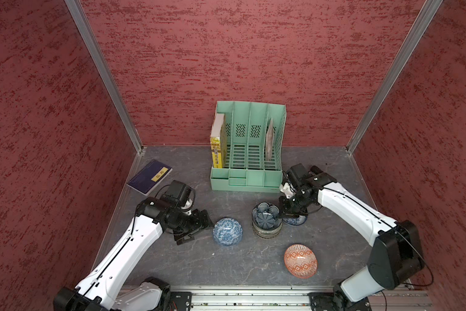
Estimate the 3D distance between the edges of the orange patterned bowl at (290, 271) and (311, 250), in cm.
11.2
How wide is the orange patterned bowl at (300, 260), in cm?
12.2
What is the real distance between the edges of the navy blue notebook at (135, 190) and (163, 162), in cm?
20.0
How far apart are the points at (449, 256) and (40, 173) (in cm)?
126.5
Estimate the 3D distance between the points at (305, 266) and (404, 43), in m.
0.92
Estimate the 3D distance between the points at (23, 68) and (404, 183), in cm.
131.1
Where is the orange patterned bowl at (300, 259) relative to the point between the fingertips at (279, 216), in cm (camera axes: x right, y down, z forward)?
7.9, 16.4, -0.1
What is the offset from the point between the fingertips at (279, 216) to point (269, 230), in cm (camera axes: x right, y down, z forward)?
-4.0, 4.5, -2.7
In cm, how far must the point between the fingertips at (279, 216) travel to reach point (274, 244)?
13.4
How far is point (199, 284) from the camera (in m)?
0.80
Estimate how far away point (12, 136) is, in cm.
55.7
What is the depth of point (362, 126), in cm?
113.3
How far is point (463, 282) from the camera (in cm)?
65.2
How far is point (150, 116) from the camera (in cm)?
111.7
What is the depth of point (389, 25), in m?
0.81
